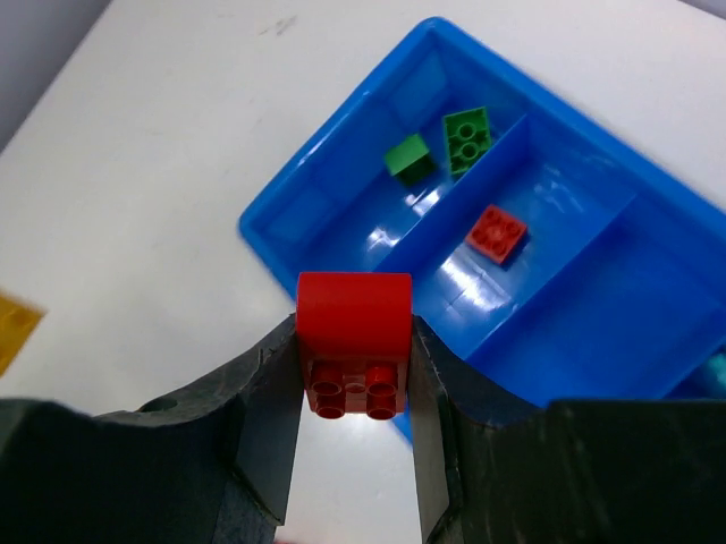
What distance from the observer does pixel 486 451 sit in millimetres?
45

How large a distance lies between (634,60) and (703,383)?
0.233m

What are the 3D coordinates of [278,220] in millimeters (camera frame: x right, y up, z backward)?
(-69, 36, -328)

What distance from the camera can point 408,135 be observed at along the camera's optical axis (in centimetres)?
35.7

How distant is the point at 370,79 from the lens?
29.8 cm

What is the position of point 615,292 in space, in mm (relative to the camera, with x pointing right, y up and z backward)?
(164, -16, -298)

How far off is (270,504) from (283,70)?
42.0 cm

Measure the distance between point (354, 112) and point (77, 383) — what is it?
1.283 feet

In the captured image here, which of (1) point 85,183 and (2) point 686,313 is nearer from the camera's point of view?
(2) point 686,313

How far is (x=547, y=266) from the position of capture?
31.4 cm

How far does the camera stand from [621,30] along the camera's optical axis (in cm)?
33.2

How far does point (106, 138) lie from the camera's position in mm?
497

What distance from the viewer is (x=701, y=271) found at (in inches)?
10.30

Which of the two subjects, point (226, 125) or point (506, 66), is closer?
point (506, 66)

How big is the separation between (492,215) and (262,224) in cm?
16.4

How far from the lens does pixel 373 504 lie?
1.081 ft

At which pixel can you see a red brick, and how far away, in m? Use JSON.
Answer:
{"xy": [354, 330], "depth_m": 0.121}

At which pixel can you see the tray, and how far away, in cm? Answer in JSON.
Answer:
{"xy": [332, 122], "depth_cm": 30.1}

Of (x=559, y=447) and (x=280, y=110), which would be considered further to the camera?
(x=280, y=110)
